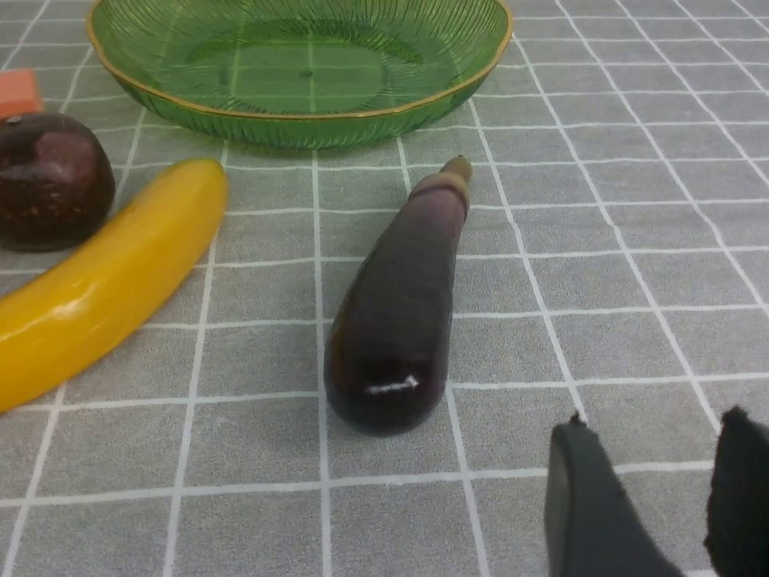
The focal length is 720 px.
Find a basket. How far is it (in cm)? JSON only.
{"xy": [303, 74], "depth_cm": 45.4}
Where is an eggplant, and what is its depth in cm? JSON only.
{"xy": [388, 343], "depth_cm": 23.6}
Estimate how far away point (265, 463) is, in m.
0.25
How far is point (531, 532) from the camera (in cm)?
23.4
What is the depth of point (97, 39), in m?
0.40
